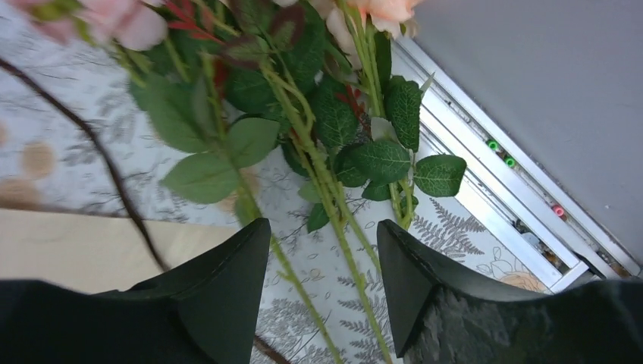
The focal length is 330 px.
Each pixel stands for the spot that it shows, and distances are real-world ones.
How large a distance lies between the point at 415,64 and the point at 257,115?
14.5cm

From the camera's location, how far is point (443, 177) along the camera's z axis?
21.5cm

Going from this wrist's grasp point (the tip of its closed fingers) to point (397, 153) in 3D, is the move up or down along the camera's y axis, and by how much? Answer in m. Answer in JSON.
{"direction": "up", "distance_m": 0.040}

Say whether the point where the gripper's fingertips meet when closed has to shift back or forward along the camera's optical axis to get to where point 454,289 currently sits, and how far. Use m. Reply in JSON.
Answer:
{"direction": "back", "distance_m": 0.078}

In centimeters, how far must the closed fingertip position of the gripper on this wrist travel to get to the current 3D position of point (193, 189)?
9.6

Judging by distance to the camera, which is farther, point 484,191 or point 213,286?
point 484,191

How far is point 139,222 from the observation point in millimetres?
263

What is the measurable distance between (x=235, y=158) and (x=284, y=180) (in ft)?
0.160

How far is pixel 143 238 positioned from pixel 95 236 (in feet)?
0.135

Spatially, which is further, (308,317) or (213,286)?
(308,317)

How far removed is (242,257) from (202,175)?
4.60 inches

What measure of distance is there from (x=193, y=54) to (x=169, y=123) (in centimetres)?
4.4

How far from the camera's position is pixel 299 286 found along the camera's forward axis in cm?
25.5

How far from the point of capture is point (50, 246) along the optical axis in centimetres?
26.9

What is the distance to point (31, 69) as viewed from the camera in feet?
0.816

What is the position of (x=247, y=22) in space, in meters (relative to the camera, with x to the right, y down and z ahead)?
(-0.044, -0.093, 0.184)

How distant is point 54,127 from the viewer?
25.4 centimetres

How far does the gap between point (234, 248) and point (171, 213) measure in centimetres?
18.2

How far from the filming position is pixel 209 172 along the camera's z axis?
204 millimetres

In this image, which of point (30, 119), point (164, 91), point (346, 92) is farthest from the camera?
point (30, 119)

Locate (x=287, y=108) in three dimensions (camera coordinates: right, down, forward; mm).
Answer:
(-23, -49, 207)

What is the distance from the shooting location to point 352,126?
0.238 meters

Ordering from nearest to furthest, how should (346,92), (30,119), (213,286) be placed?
(213,286) < (346,92) < (30,119)

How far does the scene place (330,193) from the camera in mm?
240

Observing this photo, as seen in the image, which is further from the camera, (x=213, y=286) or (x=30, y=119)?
(x=30, y=119)

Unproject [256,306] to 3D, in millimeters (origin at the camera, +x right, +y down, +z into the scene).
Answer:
(-25, 45, 121)

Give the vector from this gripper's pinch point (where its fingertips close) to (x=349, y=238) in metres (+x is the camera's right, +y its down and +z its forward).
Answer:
(0.020, 0.023, 0.108)
